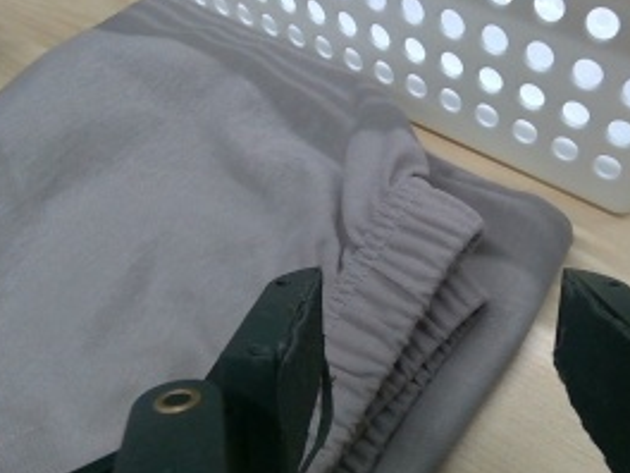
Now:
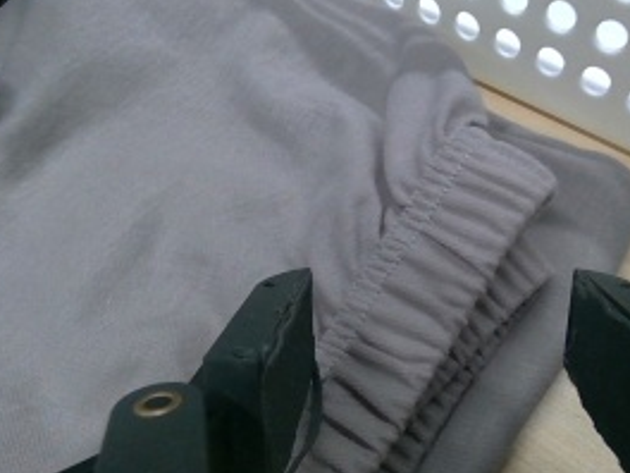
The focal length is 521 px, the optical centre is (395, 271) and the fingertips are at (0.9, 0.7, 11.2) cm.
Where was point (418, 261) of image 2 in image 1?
[368, 292]
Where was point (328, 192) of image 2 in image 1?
[295, 235]
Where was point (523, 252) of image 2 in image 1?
[460, 280]
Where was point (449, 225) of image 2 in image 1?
[393, 262]
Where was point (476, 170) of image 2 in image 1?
[415, 215]
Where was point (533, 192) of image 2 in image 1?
[461, 232]
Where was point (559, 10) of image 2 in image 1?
[488, 75]
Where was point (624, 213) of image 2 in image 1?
[549, 245]
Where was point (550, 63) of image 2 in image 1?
[486, 116]
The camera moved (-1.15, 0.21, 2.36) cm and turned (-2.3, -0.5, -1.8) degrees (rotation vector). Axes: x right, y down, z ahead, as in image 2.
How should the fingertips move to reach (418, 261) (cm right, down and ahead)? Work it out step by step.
In image 1: (368, 292)
Lens distortion: small
Corrected for the turn = (368, 292) rotated by (2.3, 0.5, 1.8) degrees = (372, 270)
Parallax in x = 372 - 418 = -46 px
Pixels from centre = 372 - 395 = -23 px
Depth = (focal length * move right - pixels from centre * move ahead) / parallax = (521 * (-1.15) - (-23) * 2.36) / (-46) = (-599.15 - (-54.28)) / (-46) = -544.87 / (-46) = 11.8 cm
Right of the camera = (x - centre x) * depth / focal length = (418 - 395) * 11.8 / 521 = 0.5 cm
Down from the camera = (y - centre y) * depth / focal length = (261 - 271) * 11.8 / 521 = -0.2 cm
From the fingertips = (right, down, depth) - fingertips = (0.5, -0.2, 11.8) - (0.9, 0.7, 11.2) = (-0.4, -0.9, 0.6) cm
Is that point where the fingertips would close? maybe
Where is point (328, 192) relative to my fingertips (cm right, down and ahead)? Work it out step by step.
In image 1: (295, 235)
Lens distortion: small
Corrected for the turn = (295, 235) rotated by (2.3, 0.5, 1.8) degrees = (301, 211)
Parallax in x = 301 - 328 = -27 px
Pixels from centre = 301 - 395 = -94 px
Depth = (focal length * move right - pixels from centre * move ahead) / parallax = (521 * (-1.15) - (-94) * 2.36) / (-27) = (-599.15 - (-221.84)) / (-27) = -377.31 / (-27) = 14.0 cm
Right of the camera = (x - centre x) * depth / focal length = (328 - 395) * 14.0 / 521 = -1.8 cm
Down from the camera = (y - centre y) * depth / focal length = (192 - 271) * 14.0 / 521 = -2.1 cm
From the fingertips = (right, down, depth) - fingertips = (-1.8, -2.1, 14.0) - (0.9, 0.7, 11.2) = (-2.7, -2.8, 2.8) cm
Is that point where the fingertips would close? no
